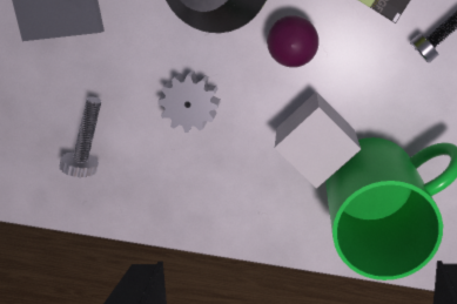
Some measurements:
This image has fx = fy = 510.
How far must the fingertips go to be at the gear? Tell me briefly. Distance from the fingertips to the gear: 11.5 inches.
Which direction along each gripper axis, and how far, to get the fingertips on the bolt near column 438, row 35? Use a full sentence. My fingers reach the bolt near column 438, row 35 once I move 4.2 inches right, 0.4 inches up and 11.0 inches forward.
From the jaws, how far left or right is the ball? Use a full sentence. The side-to-side move that centers the gripper on the ball is 0.2 inches left.
